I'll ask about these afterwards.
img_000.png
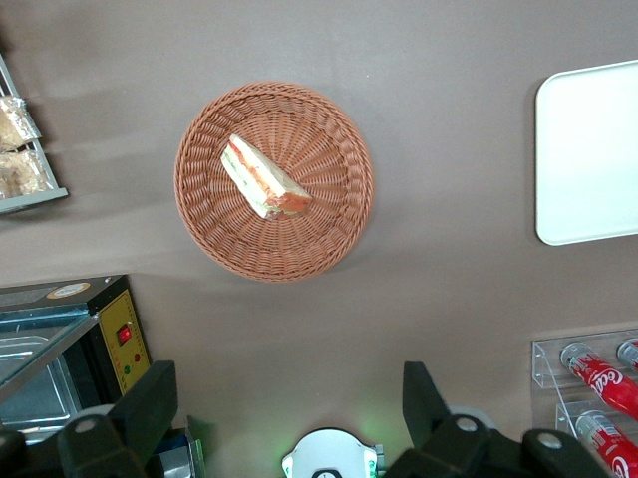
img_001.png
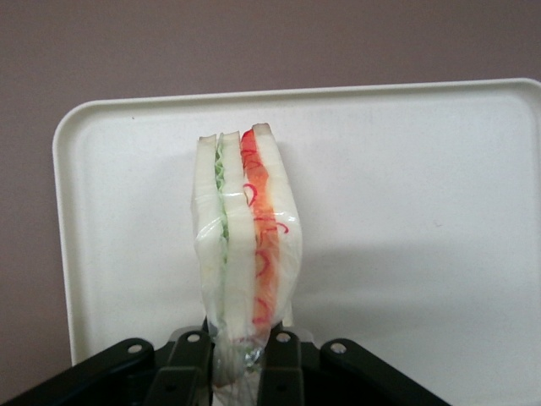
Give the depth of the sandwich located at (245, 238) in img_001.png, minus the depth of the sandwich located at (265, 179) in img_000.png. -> -377 millimetres
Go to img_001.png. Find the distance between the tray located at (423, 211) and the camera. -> 258 millimetres
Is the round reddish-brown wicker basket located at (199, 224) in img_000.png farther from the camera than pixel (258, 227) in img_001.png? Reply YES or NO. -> YES
